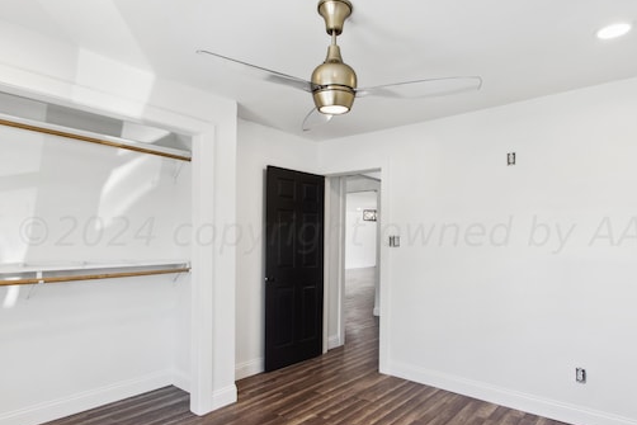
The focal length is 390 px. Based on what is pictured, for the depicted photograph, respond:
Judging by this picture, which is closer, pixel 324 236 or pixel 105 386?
pixel 105 386

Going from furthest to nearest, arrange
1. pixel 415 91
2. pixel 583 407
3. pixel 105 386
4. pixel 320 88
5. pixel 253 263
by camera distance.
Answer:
1. pixel 253 263
2. pixel 105 386
3. pixel 583 407
4. pixel 415 91
5. pixel 320 88

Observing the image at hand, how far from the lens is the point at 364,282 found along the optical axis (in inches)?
431

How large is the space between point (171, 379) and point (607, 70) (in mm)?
4534

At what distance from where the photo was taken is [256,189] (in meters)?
4.22

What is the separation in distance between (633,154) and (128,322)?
4.40 m

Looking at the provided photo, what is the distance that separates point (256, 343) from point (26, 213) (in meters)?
2.34

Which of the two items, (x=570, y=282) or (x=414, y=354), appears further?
(x=414, y=354)

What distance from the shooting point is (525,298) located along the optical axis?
3.19m

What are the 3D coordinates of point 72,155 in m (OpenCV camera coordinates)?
(-2.00, -0.46, 3.34)

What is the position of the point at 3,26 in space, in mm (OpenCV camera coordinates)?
(-1808, -1068, 2422)

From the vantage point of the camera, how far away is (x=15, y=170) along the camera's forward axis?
120 inches

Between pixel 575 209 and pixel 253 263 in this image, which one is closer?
pixel 575 209

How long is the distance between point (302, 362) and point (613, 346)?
3019 millimetres

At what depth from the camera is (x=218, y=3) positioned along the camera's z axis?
6.93 ft

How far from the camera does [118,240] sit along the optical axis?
3.56 m

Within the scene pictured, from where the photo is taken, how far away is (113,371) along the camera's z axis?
3.46m

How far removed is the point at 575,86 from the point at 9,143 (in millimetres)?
4315

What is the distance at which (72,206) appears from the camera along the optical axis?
332 cm

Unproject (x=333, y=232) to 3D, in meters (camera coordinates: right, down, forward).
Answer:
(0.20, 0.27, 4.96)

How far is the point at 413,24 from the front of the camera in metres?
2.20

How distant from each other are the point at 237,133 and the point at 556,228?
10.2ft

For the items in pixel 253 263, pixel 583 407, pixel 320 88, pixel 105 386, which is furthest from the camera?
pixel 253 263
